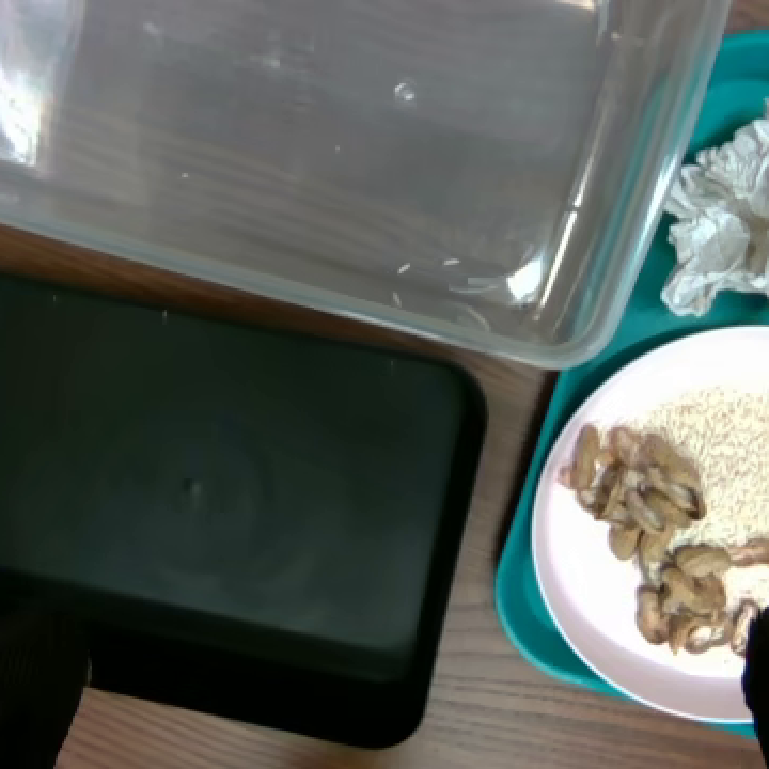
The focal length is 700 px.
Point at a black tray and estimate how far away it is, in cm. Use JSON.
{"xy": [182, 477], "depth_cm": 34.6}
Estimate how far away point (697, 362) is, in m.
0.308
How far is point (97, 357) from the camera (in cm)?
33.9
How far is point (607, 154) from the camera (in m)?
0.304
